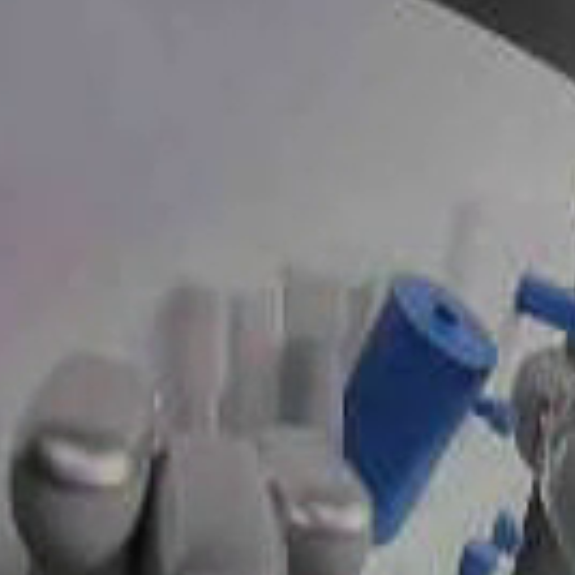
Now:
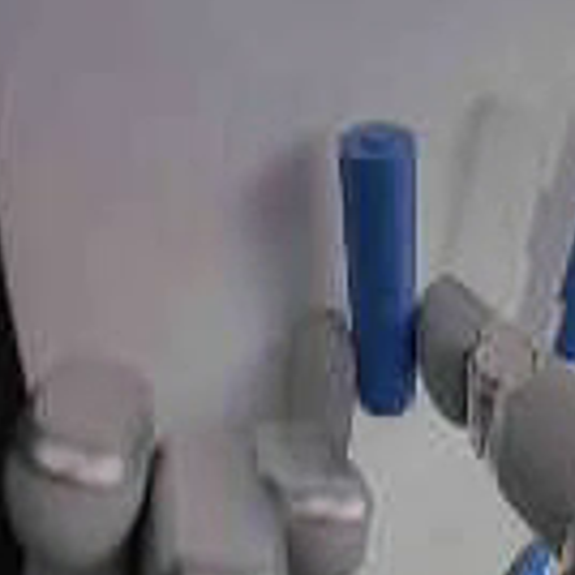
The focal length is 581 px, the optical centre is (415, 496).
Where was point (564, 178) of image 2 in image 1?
[332, 358]
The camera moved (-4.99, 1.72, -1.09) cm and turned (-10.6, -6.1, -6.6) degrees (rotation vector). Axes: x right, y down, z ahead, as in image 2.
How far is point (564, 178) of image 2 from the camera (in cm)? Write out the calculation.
Same point in image 1: (332, 358)
Lens distortion: too large to triangulate
Estimated depth ≈ 17.5 cm
